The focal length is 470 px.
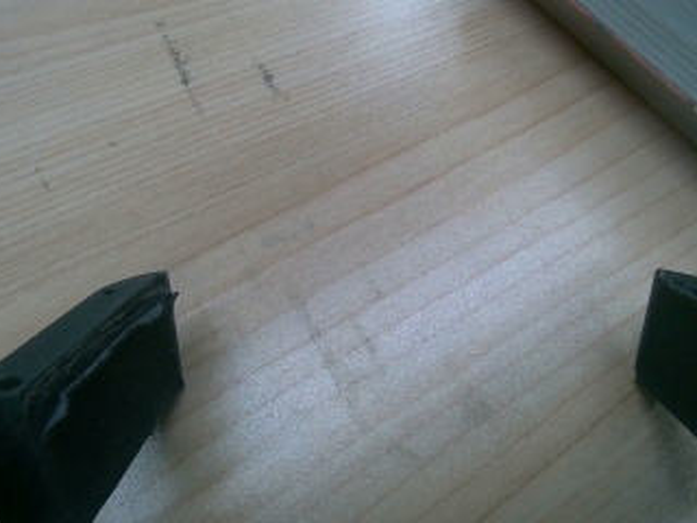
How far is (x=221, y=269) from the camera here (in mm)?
109

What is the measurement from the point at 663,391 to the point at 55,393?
9.4 centimetres

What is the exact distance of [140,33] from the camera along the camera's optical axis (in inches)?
5.66

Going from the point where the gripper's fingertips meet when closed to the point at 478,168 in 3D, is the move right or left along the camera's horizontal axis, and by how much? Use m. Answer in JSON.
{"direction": "right", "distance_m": 0.021}

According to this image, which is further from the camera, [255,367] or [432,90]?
[432,90]

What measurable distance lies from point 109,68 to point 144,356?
0.335 ft

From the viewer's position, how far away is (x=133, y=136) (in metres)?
0.127

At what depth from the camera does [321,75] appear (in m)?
0.134

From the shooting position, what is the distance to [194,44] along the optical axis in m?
0.141

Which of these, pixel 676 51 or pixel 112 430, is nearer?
pixel 112 430

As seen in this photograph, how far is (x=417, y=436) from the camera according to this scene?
92mm

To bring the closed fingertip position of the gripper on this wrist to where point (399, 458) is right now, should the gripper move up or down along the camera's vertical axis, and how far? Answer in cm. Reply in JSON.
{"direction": "down", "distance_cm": 3.0}

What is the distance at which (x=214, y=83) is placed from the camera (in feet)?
0.439

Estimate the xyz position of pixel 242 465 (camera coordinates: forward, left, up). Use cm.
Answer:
(9.1, 2.0, -3.9)

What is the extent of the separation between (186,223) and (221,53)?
0.058 m

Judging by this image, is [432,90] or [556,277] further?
[432,90]

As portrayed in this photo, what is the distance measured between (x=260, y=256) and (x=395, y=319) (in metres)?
0.034

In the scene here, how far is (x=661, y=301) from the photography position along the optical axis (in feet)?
0.254

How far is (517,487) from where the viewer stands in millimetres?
87

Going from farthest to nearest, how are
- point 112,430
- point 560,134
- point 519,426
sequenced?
point 560,134
point 519,426
point 112,430

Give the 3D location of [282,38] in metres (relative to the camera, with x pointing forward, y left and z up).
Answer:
(0.141, 0.020, 0.067)

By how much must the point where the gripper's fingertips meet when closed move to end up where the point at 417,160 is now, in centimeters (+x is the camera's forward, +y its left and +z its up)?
(0.7, -0.6, 3.3)

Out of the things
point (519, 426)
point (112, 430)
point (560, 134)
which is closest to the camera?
point (112, 430)

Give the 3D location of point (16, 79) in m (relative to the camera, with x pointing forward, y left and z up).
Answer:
(0.137, 0.095, 0.052)

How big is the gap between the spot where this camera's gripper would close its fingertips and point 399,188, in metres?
0.026

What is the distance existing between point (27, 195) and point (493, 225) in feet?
0.379

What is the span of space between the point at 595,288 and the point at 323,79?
90 millimetres
